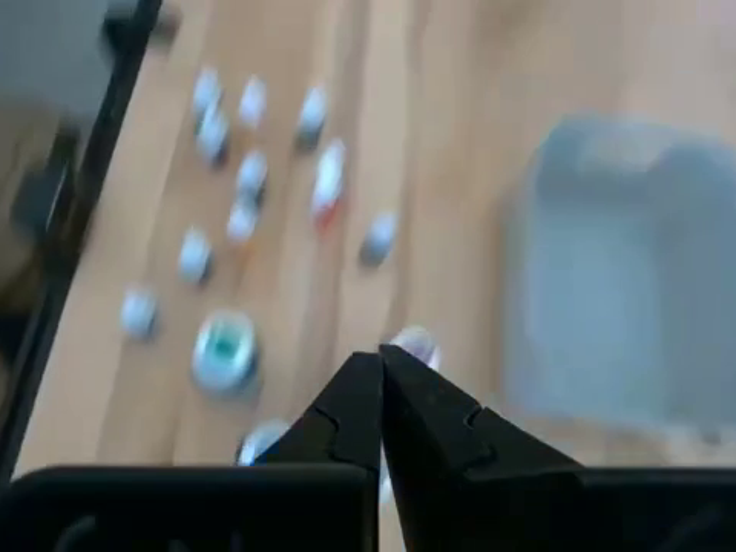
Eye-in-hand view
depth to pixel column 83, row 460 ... 29 centimetres.
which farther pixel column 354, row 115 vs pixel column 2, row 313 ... Pixel column 2, row 313.
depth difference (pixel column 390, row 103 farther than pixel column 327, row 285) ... 7 centimetres.
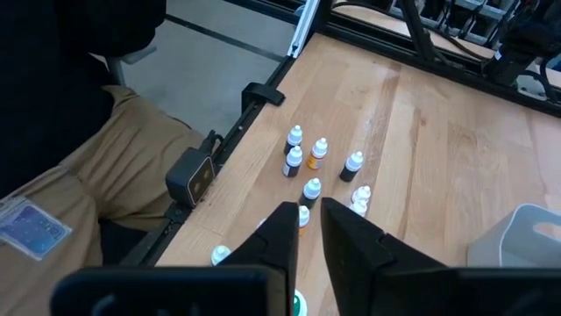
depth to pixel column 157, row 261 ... 28 centimetres.
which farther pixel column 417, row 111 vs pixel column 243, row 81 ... Pixel column 243, row 81.
